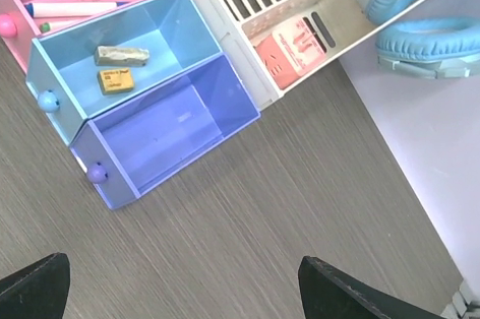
| fingertip distance (the tan eraser at <108, 56>) | 30.9cm |
